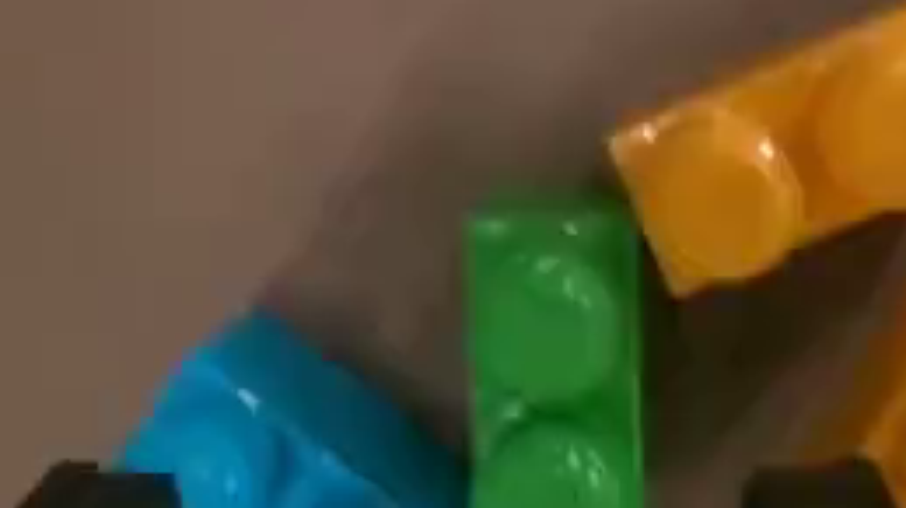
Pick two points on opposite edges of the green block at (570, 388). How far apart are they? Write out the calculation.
Physical span ≈ 3.0 cm
Edges: (470, 388), (641, 388)
Span in the image = 641 - 470 = 171 px
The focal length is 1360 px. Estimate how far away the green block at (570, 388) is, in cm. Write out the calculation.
Distance = focal length * physical span / span in the image = 1360 * 3.0 / 171 = 23.9 cm
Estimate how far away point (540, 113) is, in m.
0.277
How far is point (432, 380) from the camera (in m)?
0.284
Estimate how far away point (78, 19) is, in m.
0.286
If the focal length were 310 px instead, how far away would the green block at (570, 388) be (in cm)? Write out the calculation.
Distance = focal length * physical span / span in the image = 310 * 3.0 / 171 = 5.4 cm
